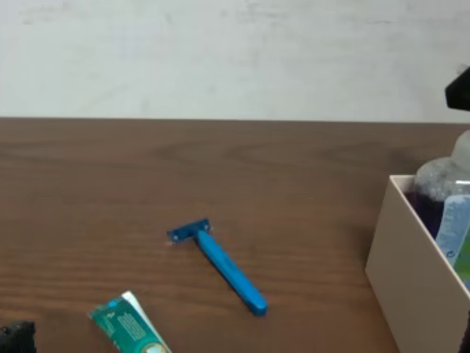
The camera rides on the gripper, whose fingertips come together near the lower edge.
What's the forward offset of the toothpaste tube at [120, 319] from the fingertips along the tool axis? Looks like 15.6 centimetres.
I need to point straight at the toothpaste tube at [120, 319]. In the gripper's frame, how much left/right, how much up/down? The gripper should go 7.9 centimetres to the left and 14.0 centimetres down.
